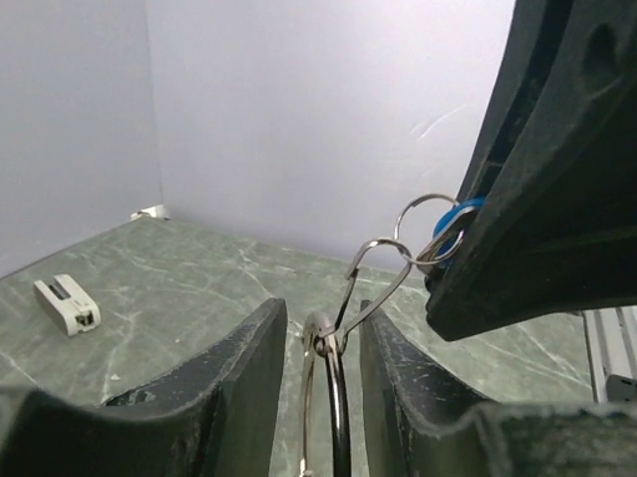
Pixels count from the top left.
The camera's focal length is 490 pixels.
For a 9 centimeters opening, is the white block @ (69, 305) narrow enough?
Yep
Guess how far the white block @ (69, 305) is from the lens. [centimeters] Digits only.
53.2
